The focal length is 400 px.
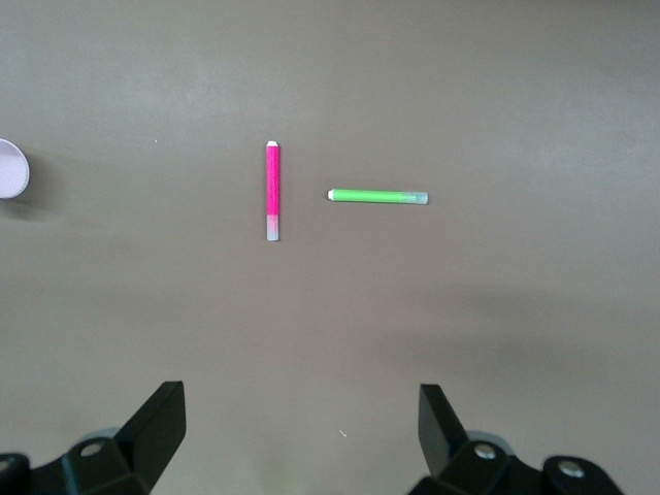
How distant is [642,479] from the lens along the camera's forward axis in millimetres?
613

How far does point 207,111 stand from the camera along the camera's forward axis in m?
0.530

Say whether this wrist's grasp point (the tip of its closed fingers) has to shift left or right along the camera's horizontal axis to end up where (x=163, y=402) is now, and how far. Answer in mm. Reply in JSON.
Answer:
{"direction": "left", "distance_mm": 45}

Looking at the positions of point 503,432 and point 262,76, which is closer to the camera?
point 262,76

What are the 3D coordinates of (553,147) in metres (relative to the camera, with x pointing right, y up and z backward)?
(0.293, 0.134, -0.526)

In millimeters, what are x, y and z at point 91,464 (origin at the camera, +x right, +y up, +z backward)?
(-61, -55, -100)

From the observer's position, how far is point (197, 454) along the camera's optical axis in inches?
24.77

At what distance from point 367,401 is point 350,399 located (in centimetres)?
2.7

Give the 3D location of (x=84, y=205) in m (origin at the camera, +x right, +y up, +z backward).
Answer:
(-0.351, 0.061, -0.559)

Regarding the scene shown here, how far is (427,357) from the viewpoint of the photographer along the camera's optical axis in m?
0.586

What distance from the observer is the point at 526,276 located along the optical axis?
1.835 ft

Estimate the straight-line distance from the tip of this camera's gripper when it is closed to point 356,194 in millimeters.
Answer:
399

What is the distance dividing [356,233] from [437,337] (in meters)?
0.194

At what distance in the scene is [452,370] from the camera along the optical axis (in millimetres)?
589

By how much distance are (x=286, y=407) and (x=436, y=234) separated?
344mm

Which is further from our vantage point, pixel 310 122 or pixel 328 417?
pixel 328 417

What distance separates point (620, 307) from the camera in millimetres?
564

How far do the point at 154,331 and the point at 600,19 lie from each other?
73.5cm

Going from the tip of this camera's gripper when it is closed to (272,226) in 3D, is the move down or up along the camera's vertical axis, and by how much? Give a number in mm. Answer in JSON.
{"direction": "up", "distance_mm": 91}

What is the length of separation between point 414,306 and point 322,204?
0.196 meters

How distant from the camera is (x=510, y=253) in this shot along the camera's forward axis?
55.4 centimetres

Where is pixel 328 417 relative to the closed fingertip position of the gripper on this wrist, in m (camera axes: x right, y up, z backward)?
(0.004, -0.198, -0.446)

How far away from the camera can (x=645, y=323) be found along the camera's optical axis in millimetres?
567

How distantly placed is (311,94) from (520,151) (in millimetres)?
286
